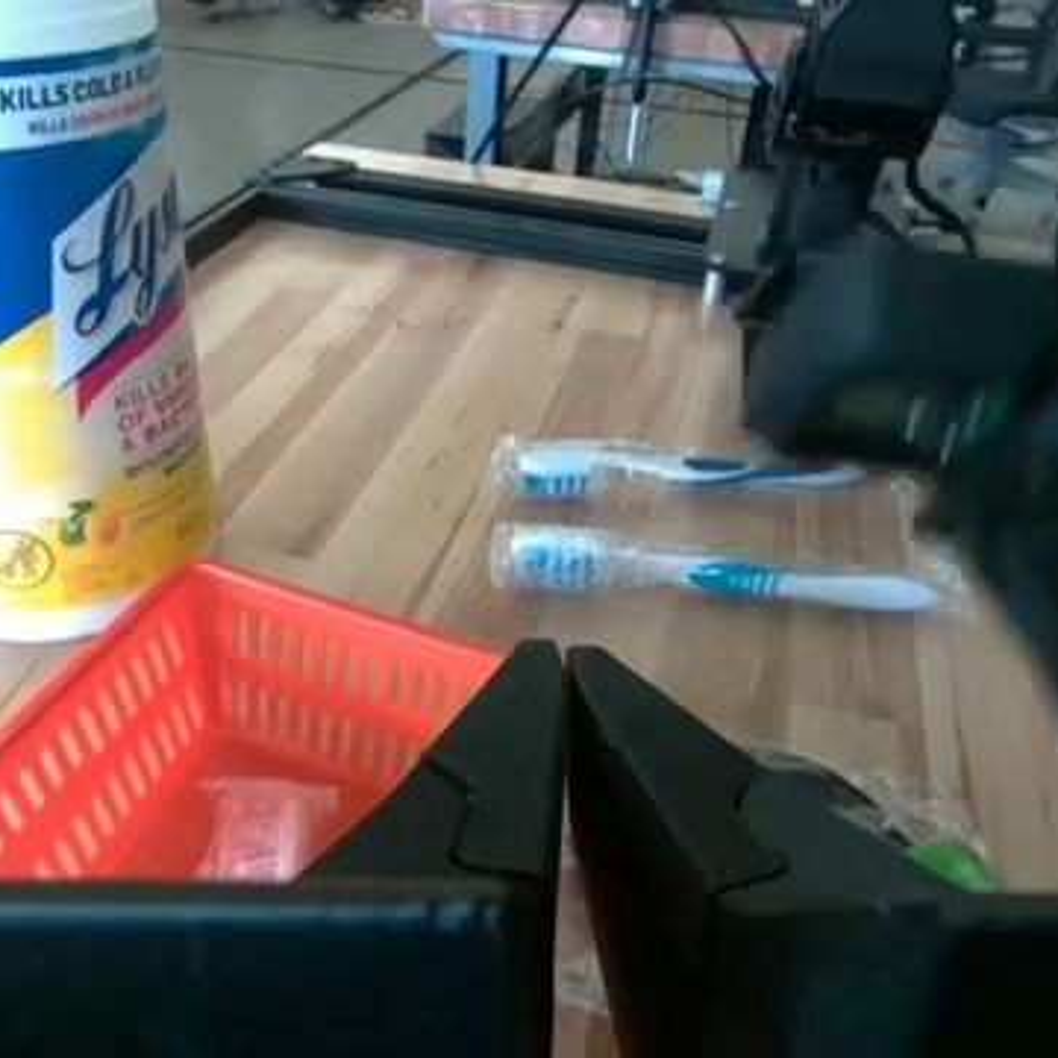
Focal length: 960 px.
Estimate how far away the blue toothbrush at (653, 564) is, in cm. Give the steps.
True size: about 16.5 cm
Edges: (492, 554), (926, 583)
Apparent size = sqrt((926 - 492)^2 + (583 - 554)^2) = 435 px
Depth = focal length * true size / apparent size = 960 * 16.5 / 435 = 36.4 cm
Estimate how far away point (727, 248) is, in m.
0.580
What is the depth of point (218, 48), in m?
4.502
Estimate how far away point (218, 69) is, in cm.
419.6
